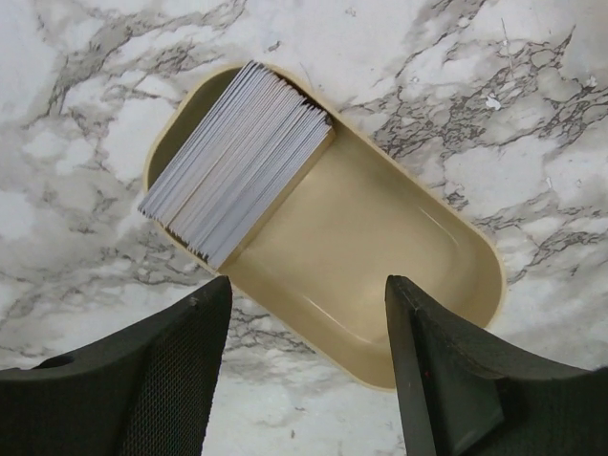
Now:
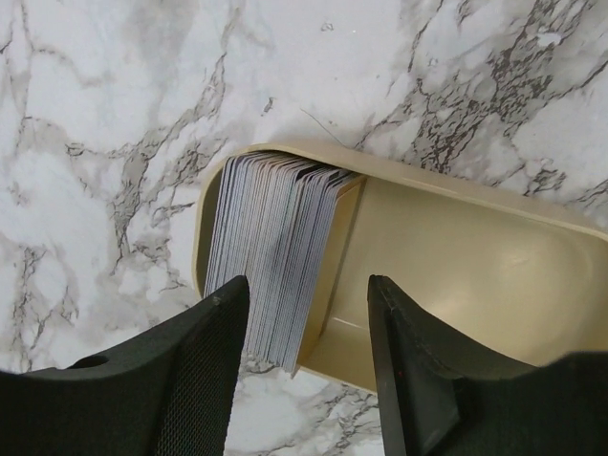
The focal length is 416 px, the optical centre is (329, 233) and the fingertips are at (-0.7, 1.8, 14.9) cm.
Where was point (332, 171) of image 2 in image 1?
[326, 113]
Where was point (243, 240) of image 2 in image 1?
[229, 134]
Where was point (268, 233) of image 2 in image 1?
[254, 138]
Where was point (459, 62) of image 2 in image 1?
[432, 89]
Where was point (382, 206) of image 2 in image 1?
[333, 170]
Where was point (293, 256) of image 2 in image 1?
[262, 172]
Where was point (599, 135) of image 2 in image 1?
[498, 183]
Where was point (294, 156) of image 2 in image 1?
[299, 89]
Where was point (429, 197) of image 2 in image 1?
[382, 173]
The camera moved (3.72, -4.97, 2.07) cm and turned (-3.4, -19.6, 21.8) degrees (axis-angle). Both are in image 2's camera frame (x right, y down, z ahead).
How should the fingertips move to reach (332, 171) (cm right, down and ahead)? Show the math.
Same point in image 1: (326, 113)
Lens distortion: small
With the camera's turn undone = (326, 113) rotated by (3.4, 19.6, -21.8) degrees = (418, 63)
Parallax in y = 63 − 171 = -108 px
Pixels from centre = 63 − 233 = -170 px
Depth = (focal length × move down − pixels from centre × move ahead) / parallax = (416 × (-4.97) − (-170) × 2.07) / (-108) = (-2067.52 − (-351.9)) / (-108) = -1715.62 / (-108) = 15.9 cm
Right of the camera = (x − centre x) × depth / focal length = (332 − 329) × 15.9 / 416 = 0.1 cm
Down from the camera = (y − centre y) × depth / focal length = (171 − 233) × 15.9 / 416 = -2.4 cm
Offset = (right, down, depth) − fingertips = (0.1, -2.4, 15.9) − (-0.7, 1.8, 14.9) = (0.8, -4.2, 1.0) cm
Between the fingers? no
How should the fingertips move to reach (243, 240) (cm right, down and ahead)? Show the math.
Same point in image 1: (229, 134)
Lens distortion: small
With the camera's turn undone = (229, 134) rotated by (3.4, 19.6, -21.8) degrees = (336, 129)
Parallax in y = 129 − 240 = -111 px
Pixels from centre = 129 − 233 = -104 px
Depth = (focal length × move down − pixels from centre × move ahead) / parallax = (416 × (-4.97) − (-104) × 2.07) / (-111) = (-2067.52 − (-215.28)) / (-111) = -1852.24 / (-111) = 16.7 cm
Right of the camera = (x − centre x) × depth / focal length = (243 − 329) × 16.7 / 416 = -3.5 cm
Down from the camera = (y − centre y) × depth / focal length = (240 − 233) × 16.7 / 416 = 0.3 cm
Offset = (right, down, depth) − fingertips = (-3.5, 0.3, 16.7) − (-0.7, 1.8, 14.9) = (-2.8, -1.5, 1.8) cm
Between the fingers? no
